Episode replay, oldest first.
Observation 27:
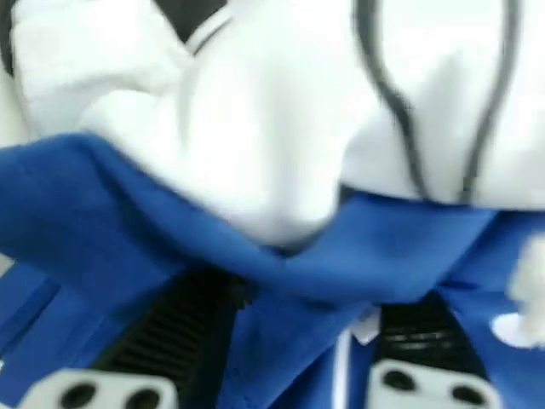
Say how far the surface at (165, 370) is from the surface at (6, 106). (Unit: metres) ~0.088 m
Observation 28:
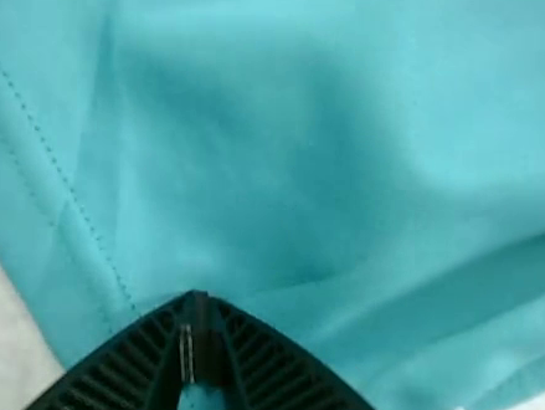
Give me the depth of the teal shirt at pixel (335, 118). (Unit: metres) ~0.119 m
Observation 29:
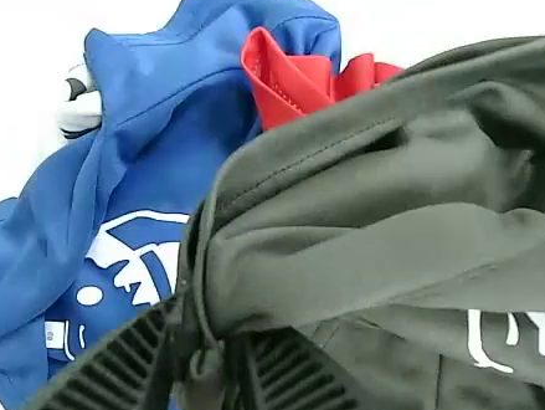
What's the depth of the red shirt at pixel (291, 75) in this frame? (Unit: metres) ~0.231 m
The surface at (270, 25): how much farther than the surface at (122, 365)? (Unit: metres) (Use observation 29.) ~0.144 m
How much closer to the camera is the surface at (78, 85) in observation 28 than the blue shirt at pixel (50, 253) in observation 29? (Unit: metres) 0.130 m
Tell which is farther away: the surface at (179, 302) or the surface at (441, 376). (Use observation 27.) the surface at (179, 302)
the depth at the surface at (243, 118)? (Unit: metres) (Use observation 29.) ~0.256 m
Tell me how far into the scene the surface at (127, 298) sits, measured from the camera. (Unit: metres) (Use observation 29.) ~0.264 m
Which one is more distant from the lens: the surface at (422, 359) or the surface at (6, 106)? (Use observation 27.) the surface at (6, 106)
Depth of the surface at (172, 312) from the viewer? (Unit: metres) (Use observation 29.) ~0.121 m
